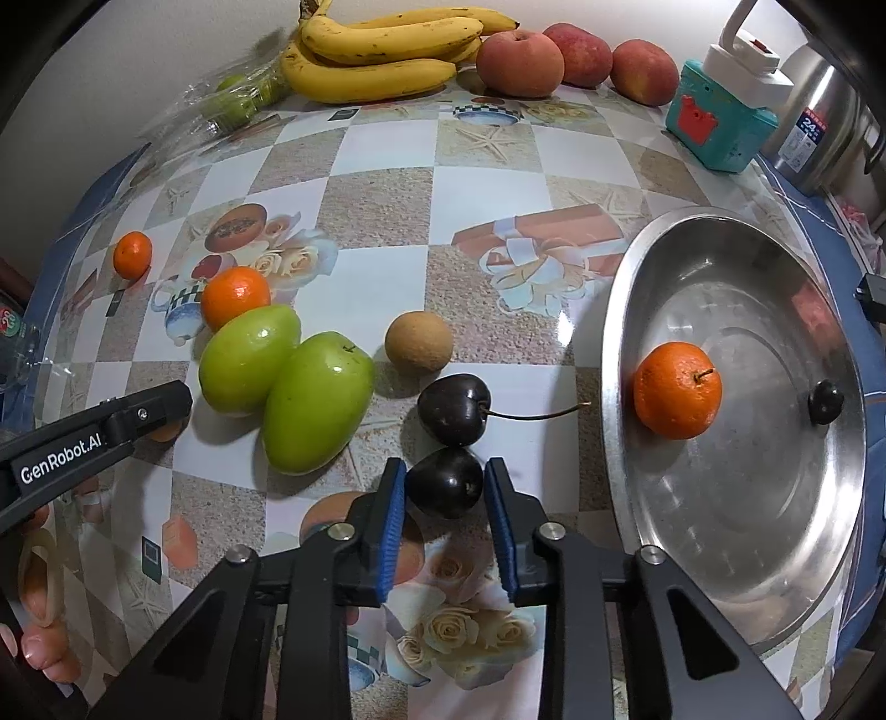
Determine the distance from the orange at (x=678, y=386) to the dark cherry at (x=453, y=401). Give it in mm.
84 millimetres
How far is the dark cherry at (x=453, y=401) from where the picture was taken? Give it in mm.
118 millimetres
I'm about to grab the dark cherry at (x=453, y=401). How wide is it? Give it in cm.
2 centimetres
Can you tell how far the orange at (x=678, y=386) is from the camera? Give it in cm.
10 centimetres
